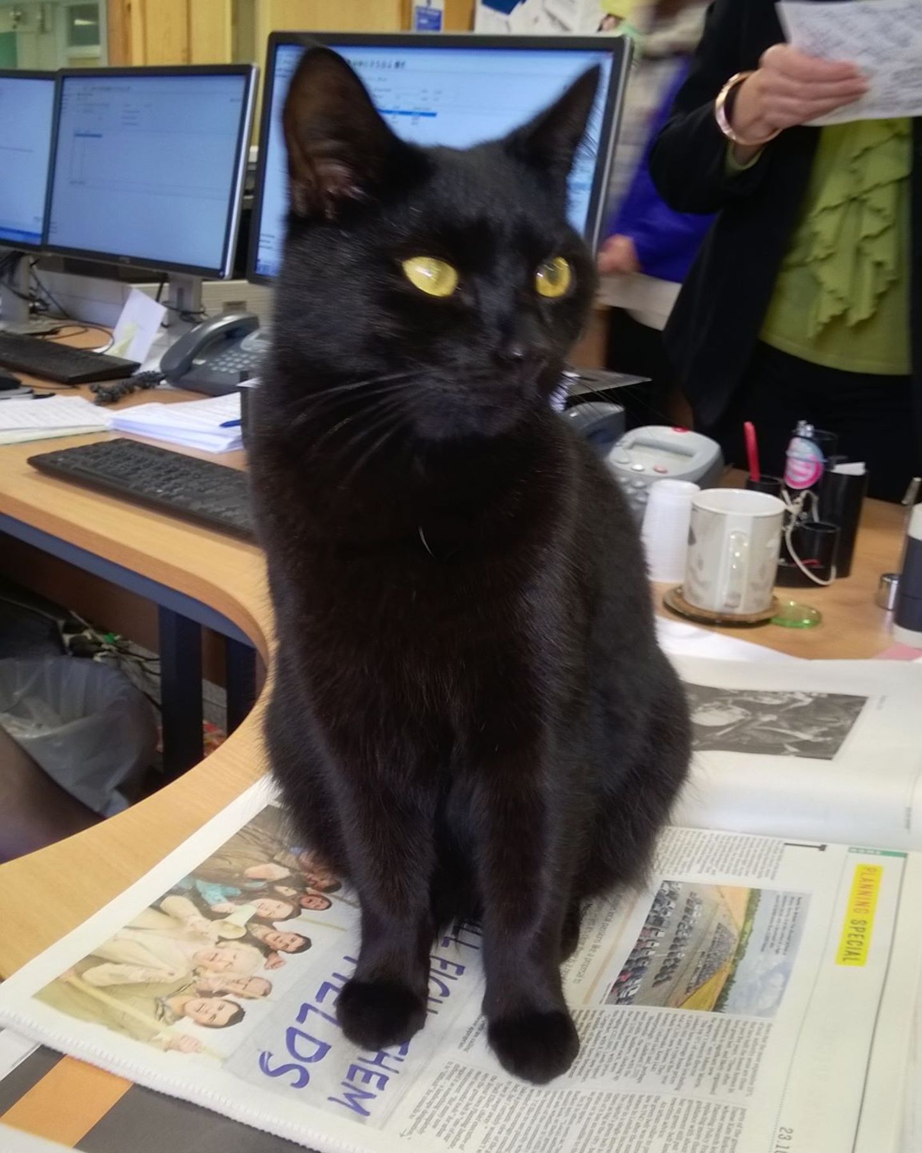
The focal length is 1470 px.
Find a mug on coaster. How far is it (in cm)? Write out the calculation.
Position in the image: (733, 550)
Edges: (723, 612), (743, 489)
Span in the image = sqrt((743 - 723)**2 + (612 - 489)**2) = 125 px
Physical span ~ 11.3 cm
Depth = focal length * physical span / span in the image = 1470 * 11.3 / 125 = 132.9 cm
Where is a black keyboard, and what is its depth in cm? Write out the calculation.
Position in the image: (158, 480)
Edges: (31, 457), (248, 505)
Span in the image = sqrt((248 - 31)**2 + (505 - 457)**2) = 222 px
Physical span ~ 23.2 cm
Depth = focal length * physical span / span in the image = 1470 * 23.2 / 222 = 153.6 cm
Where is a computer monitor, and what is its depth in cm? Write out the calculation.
Position in the image: (449, 109)
Edges: (262, 132), (625, 81)
Span in the image = sqrt((625 - 262)**2 + (132 - 81)**2) = 367 px
Physical span ~ 41.1 cm
Depth = focal length * physical span / span in the image = 1470 * 41.1 / 367 = 164.6 cm
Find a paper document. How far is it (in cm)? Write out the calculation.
Position in the image: (186, 422)
Edges: (111, 420), (239, 425)
Span in the image = sqrt((239 - 111)**2 + (425 - 420)**2) = 128 px
Physical span ~ 15.1 cm
Depth = focal length * physical span / span in the image = 1470 * 15.1 / 128 = 173.4 cm
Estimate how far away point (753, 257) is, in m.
1.56
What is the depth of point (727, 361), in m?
1.62
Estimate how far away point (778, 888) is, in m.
1.08
